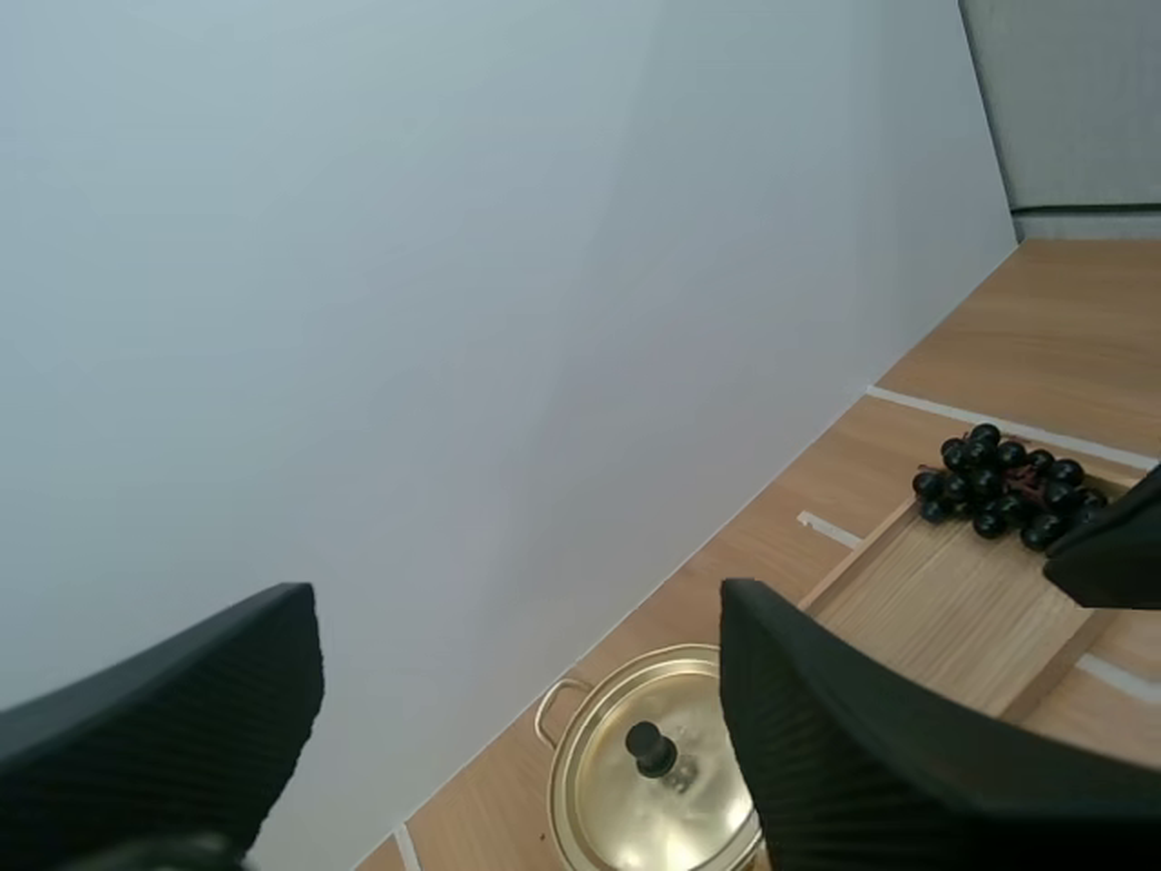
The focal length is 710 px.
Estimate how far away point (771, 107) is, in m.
0.586
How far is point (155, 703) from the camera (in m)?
0.076
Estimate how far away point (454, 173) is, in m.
0.483
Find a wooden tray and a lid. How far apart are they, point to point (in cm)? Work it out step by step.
Wooden tray: at (956, 608), depth: about 49.0 cm
Lid: at (646, 790), depth: about 43.3 cm
Offset in the image plane: about 24.2 cm
Depth offset = 49.0 - 43.3 = 5.7 cm
Total distance = sqrt(offset in the image plane^2 + depth offset^2) = sqrt(24.2^2 + 5.7^2) = 24.9 cm
